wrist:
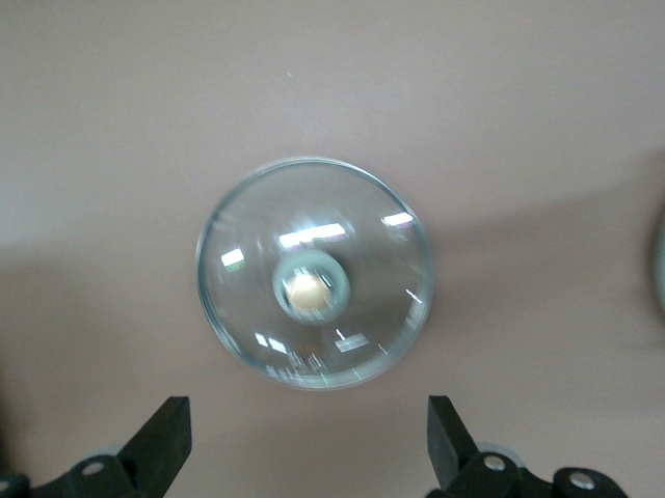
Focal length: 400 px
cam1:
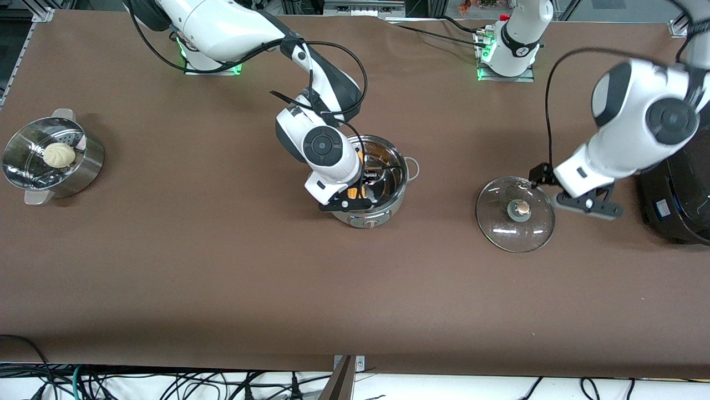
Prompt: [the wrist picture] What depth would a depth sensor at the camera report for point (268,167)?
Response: 402 mm

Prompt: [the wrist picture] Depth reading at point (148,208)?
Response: 412 mm

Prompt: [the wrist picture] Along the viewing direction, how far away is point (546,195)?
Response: 403 mm

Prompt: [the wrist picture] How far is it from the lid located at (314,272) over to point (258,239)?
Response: 74 mm

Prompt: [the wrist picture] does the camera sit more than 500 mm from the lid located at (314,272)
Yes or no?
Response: No

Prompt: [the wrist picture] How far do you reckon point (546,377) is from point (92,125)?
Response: 543 mm

